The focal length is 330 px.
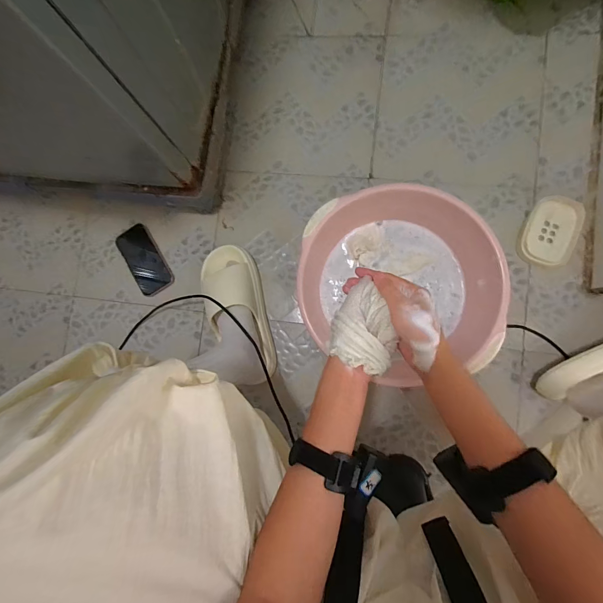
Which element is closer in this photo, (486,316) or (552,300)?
(486,316)

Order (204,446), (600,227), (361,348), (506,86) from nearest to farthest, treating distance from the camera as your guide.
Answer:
(204,446) < (361,348) < (600,227) < (506,86)

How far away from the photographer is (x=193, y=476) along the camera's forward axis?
299 mm

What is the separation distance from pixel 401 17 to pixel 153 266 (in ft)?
2.325

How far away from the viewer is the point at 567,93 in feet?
1.966

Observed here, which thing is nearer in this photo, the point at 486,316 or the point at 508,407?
the point at 486,316

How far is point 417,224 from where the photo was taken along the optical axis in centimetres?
58.2

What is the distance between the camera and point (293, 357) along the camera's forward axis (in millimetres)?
638

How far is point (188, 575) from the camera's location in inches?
10.30

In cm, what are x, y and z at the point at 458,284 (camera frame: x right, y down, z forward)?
(27.1, -2.9, 56.2)

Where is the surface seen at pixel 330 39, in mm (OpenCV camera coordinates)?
(61, -540, 670)

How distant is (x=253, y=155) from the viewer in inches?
26.46

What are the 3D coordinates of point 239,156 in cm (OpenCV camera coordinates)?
(-12.8, -30.0, 67.3)

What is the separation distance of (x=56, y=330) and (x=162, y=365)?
534 millimetres

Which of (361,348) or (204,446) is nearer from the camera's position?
(204,446)

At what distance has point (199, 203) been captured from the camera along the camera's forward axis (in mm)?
621

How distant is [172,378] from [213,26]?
0.588 meters

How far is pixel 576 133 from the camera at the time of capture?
589 mm

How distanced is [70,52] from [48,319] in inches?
22.35

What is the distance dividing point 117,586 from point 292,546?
135 millimetres

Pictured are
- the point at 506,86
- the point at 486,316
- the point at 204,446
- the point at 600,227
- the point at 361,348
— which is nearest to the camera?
the point at 204,446

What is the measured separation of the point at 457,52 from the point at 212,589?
88.3cm

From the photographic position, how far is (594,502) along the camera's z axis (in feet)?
1.213
